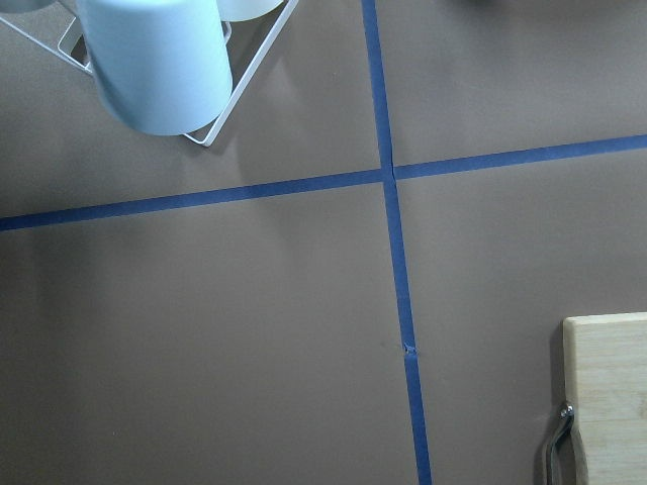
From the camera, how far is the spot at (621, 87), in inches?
About 13.4 in from the camera.
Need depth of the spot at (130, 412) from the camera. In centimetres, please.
37.0 cm, roughly.
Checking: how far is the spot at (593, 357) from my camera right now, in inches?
I'd say 13.2 in.
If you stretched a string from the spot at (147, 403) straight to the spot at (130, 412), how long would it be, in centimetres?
~1.5 cm
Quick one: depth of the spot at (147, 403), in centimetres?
About 36.9 cm.
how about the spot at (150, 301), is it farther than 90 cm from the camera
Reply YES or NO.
NO
